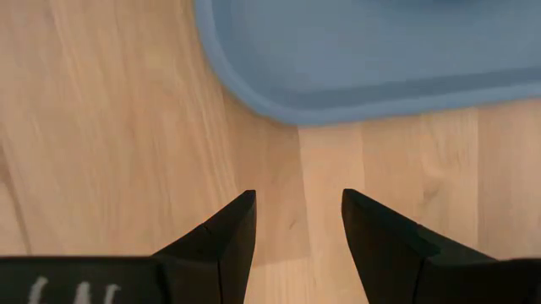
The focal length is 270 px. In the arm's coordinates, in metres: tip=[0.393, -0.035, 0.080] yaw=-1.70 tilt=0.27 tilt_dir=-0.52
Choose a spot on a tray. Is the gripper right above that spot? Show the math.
Tray: at (324, 62)
Going straight down, the gripper lands at: (274, 166)
Error right in the picture ~ 0.032 m
Error up in the picture ~ 0.071 m
Picture right, in the arm's axes = (cos(yaw), sin(yaw)) = (cos(-1.70), sin(-1.70)) = (-0.129, -0.992)
Picture up, in the arm's axes = (-sin(yaw), cos(yaw)) = (0.992, -0.129)
Move = error right * picture right + error up * picture up = 0.032 * (-0.129, -0.992) + 0.071 * (0.992, -0.129) = (0.066, -0.041) m
Goal = tip + move = (0.393, -0.035) + (0.066, -0.041) = (0.459, -0.076) m
Distance to move = sqrt(0.066**2 + (-0.041)**2) = 0.078 m
Lined up (within 0.02 m)? 0.078 >= 0.02, so no
